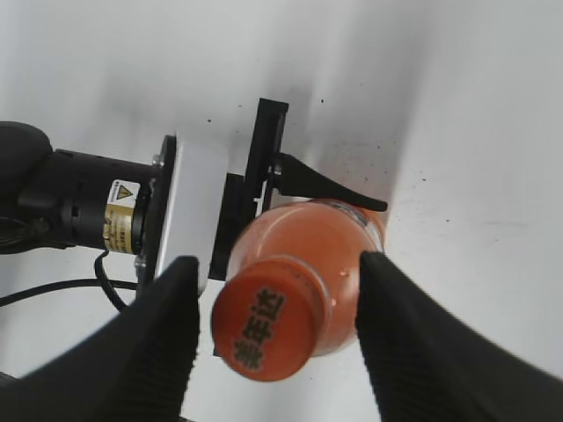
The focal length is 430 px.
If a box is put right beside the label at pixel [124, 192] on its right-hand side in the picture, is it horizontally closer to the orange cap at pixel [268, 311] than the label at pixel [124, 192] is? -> yes
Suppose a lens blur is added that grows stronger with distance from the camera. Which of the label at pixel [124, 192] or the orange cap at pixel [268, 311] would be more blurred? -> the label
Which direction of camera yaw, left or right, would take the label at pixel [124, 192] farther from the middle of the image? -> right
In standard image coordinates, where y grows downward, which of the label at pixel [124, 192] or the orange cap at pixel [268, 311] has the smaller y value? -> the label
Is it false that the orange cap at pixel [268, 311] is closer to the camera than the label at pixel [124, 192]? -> no
